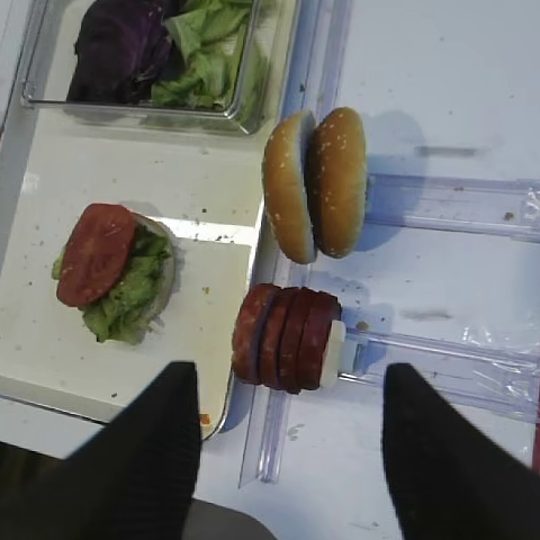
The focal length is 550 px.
The tomato slice at column 102, row 235 has a depth from the camera of 408 millimeters.
Taking its longest dimension, the tomato slice at column 102, row 235 measures about 79 millimeters.
